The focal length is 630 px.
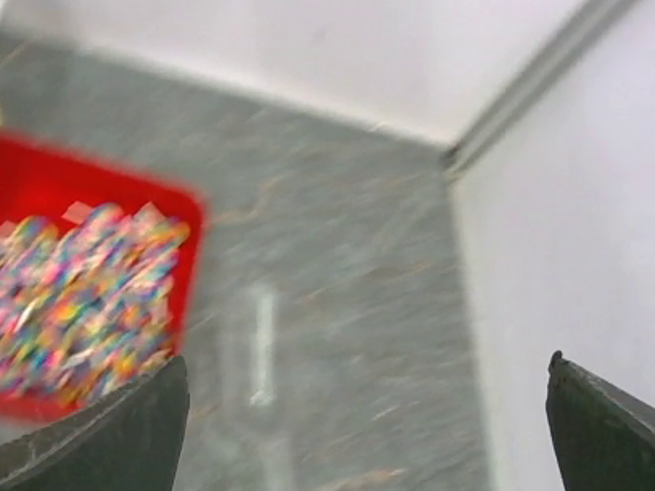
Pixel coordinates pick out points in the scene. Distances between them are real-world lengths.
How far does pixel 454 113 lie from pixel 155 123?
0.320 metres

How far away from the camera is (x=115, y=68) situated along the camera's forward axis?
60.1cm

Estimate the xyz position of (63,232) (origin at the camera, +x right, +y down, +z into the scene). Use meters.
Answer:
(-0.200, -0.009, 0.495)

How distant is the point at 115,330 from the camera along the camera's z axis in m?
0.460

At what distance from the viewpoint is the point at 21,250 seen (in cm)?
47.2

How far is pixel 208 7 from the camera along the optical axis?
575mm

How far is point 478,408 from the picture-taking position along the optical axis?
578 mm

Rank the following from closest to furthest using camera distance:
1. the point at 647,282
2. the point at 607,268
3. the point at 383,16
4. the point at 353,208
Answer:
the point at 647,282 → the point at 607,268 → the point at 383,16 → the point at 353,208

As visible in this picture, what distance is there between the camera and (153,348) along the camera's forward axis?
46.9 centimetres

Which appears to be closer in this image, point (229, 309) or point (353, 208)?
point (229, 309)

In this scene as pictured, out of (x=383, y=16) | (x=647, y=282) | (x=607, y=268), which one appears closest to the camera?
(x=647, y=282)

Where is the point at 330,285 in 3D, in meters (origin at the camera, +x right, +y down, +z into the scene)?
(0.004, 0.037, 0.578)

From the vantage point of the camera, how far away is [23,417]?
1.372ft

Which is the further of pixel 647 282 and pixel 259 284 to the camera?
pixel 259 284

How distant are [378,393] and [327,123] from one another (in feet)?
0.958

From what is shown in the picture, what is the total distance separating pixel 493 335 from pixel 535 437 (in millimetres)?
115

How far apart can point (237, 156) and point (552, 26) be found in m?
0.324

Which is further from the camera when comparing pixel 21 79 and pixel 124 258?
pixel 21 79

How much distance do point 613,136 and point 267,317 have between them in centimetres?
33.6

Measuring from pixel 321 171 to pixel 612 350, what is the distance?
1.052ft

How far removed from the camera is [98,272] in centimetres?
48.0

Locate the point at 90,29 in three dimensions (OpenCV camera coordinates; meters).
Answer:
(-0.213, -0.194, 0.594)

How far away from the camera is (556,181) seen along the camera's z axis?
0.589m
